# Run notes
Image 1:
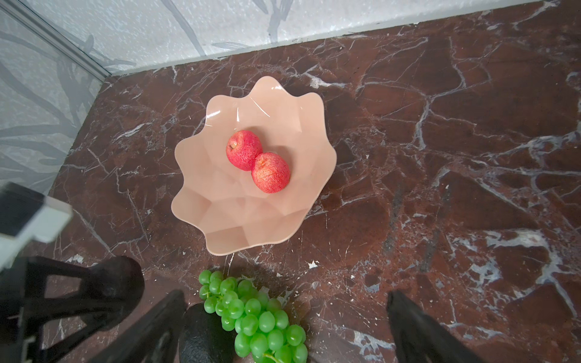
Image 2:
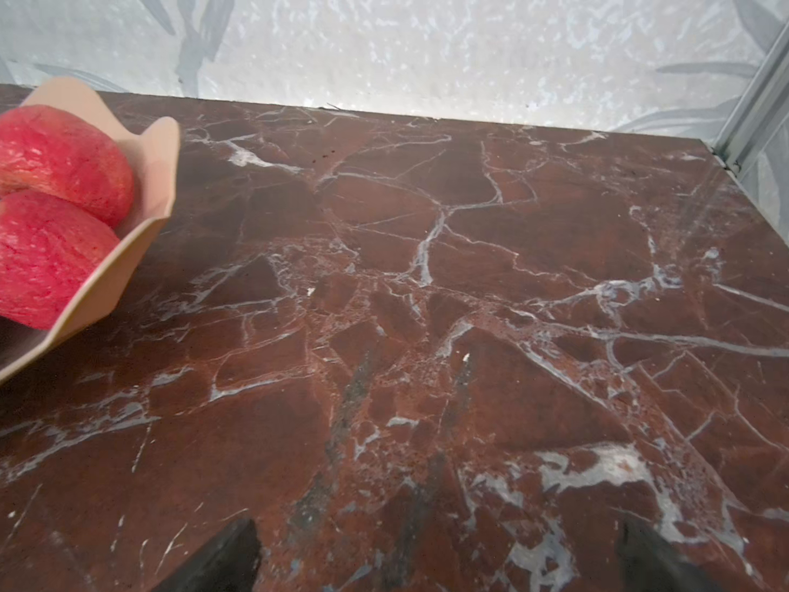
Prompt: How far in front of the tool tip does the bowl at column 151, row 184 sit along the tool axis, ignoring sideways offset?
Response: 152 mm.

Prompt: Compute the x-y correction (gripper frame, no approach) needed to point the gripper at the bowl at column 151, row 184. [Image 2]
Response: Translate 161 mm left and 63 mm up.

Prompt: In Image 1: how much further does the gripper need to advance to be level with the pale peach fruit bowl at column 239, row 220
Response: 193 mm more.

